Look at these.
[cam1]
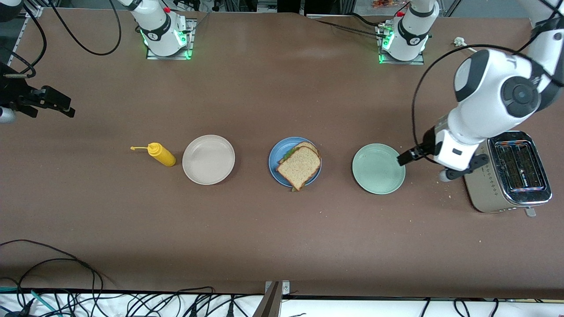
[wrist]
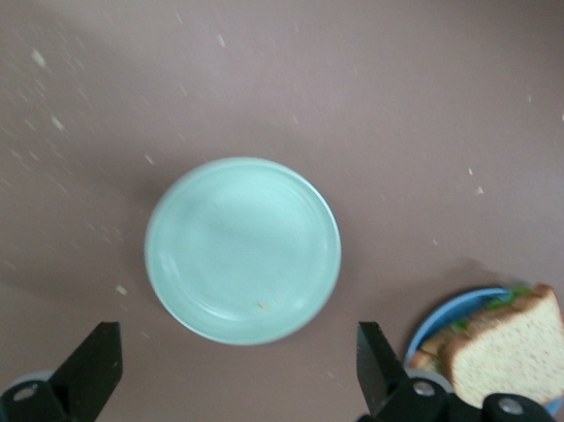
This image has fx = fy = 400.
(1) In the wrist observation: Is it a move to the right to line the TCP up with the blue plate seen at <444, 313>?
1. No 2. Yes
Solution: 2. Yes
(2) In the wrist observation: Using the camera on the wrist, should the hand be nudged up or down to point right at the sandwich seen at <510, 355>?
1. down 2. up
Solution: 1. down
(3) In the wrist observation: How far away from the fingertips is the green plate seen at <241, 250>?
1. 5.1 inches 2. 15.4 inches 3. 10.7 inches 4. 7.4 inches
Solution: 3. 10.7 inches
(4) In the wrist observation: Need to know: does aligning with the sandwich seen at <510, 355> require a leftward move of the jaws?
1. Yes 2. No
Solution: 2. No
